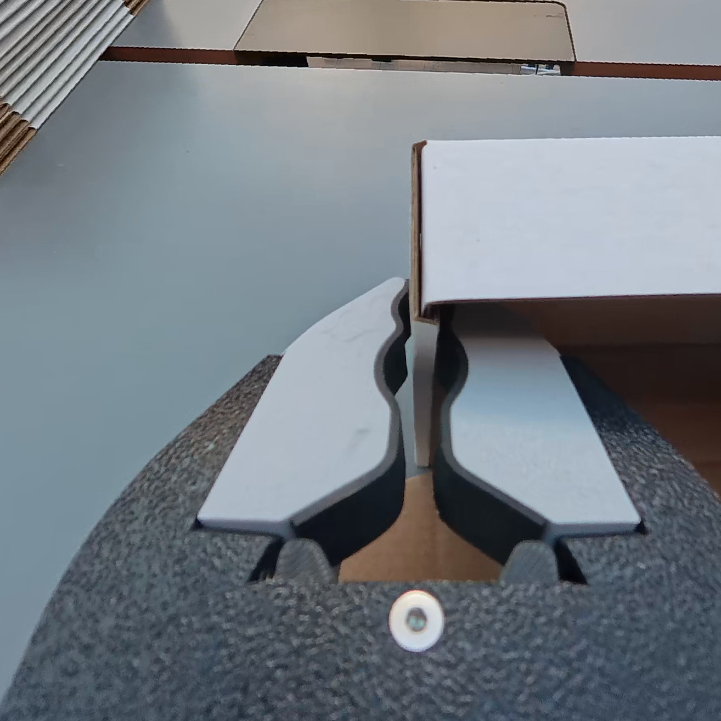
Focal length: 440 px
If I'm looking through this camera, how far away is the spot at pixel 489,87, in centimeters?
~27.6 cm
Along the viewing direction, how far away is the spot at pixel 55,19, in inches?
~12.1 in
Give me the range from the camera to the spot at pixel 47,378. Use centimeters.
~21.0 cm
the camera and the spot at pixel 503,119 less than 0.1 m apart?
no
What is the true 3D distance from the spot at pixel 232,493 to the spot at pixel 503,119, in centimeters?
~28.0 cm
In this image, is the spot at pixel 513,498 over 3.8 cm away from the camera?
yes
